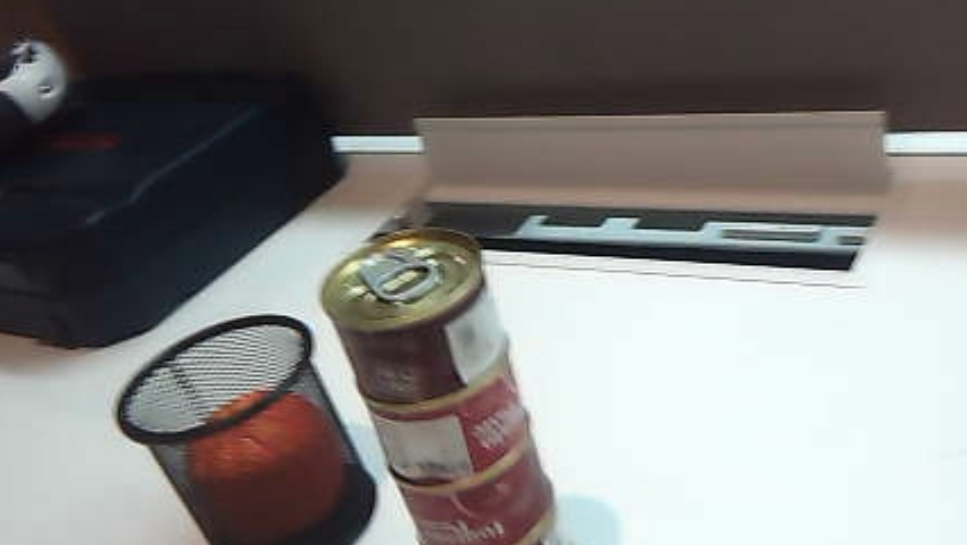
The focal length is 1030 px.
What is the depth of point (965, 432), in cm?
47.4
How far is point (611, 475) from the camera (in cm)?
50.2
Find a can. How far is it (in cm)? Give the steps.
Position in the image: (409, 303)
Endpoints: (341, 339), (487, 291)
Size in the image = √((487 - 341)² + (339 - 291)²) = 154 px
True size ≈ 4.8 cm
Depth = focal length × true size / size in the image = 1030 × 4.8 / 154 = 32.1 cm
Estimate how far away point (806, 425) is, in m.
0.50
